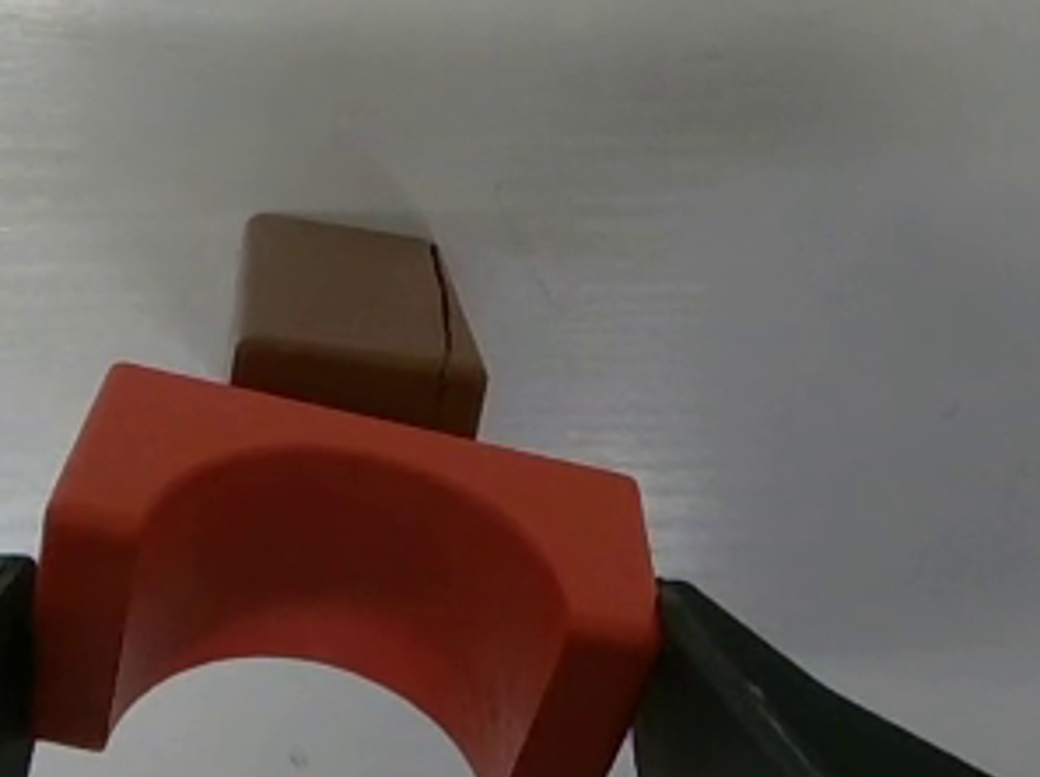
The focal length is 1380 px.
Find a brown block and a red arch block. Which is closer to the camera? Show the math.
Brown block: at (344, 323), depth: about 16.5 cm
Red arch block: at (229, 519), depth: about 14.2 cm
Compare the depths: 14.2 < 16.5
Closer: red arch block
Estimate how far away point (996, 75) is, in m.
0.207
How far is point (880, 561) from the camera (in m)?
0.239
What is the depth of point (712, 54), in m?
0.203
